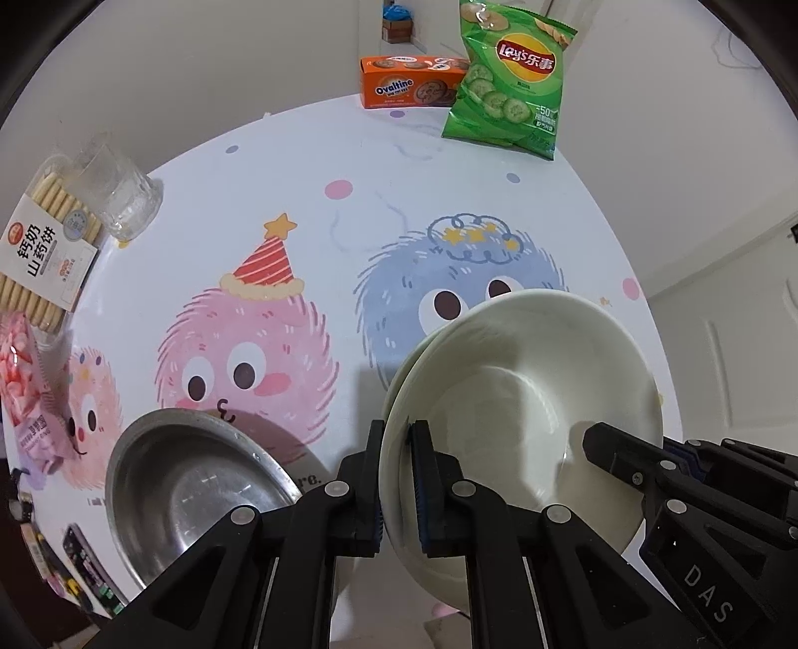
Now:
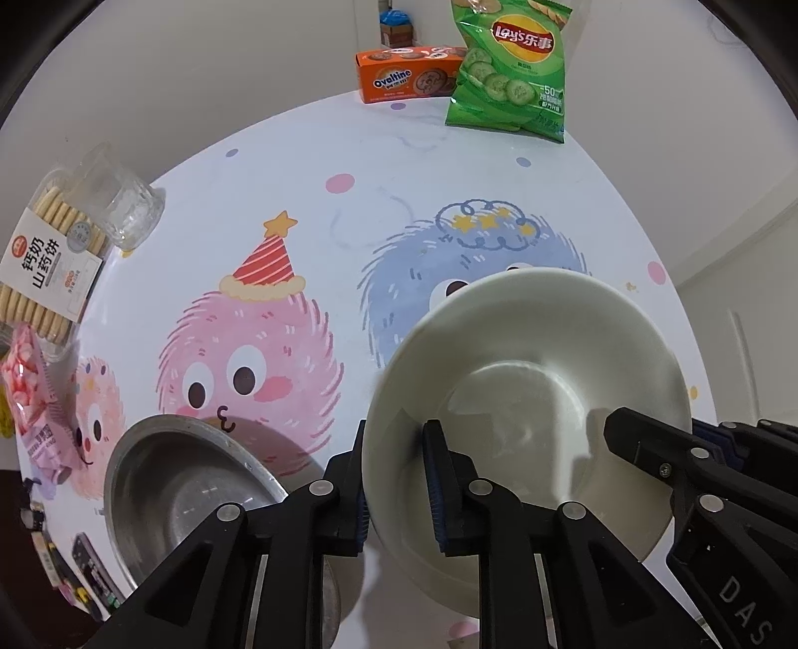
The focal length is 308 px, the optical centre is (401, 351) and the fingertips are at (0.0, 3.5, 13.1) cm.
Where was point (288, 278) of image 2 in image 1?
[288, 280]
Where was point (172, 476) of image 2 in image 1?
[173, 466]
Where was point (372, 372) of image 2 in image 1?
[365, 370]
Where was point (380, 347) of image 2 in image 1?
[373, 348]
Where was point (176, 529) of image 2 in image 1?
[175, 518]
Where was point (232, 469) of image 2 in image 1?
[234, 459]
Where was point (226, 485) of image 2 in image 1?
[226, 473]
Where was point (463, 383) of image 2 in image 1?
[453, 389]
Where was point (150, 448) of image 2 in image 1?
[154, 440]
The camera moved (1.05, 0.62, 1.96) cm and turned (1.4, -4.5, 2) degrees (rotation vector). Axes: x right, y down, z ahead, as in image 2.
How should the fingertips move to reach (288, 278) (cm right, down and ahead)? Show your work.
Match in image 1: (288, 280)
Lens distortion: small
Without the rotation = (288, 280) rotated by (-1.4, 4.5, -2) degrees = (313, 293)
Parallax in x = 313 − 288 = 25 px
Pixels from centre = 313 − 401 = -88 px
Depth = (focal length × move right − pixels from centre × move ahead) / parallax = (308 × 1.05 − (-88) × 1.96) / 25 = (323.4 − (-172.48)) / 25 = 495.88 / 25 = 19.8 cm
Right of the camera ≈ -7.8 cm
Down from the camera ≈ -5.0 cm
From the fingertips = (right, down, depth) − fingertips = (-7.8, -5.0, 19.8) − (0.0, 3.5, 13.1) = (-7.8, -8.5, 6.7) cm
Would the fingertips close on that exact spot? no
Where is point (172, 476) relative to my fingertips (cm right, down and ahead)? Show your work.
Match in image 1: (173, 466)
Lens distortion: too large to triangulate
Estimated depth ≈ 15.8 cm
Right of the camera ≈ -16.0 cm
Down from the camera ≈ 8.7 cm
From the fingertips = (right, down, depth) − fingertips = (-16.0, 8.7, 15.8) − (0.0, 3.5, 13.1) = (-16.0, 5.2, 2.7) cm
Would the fingertips close on that exact spot? no
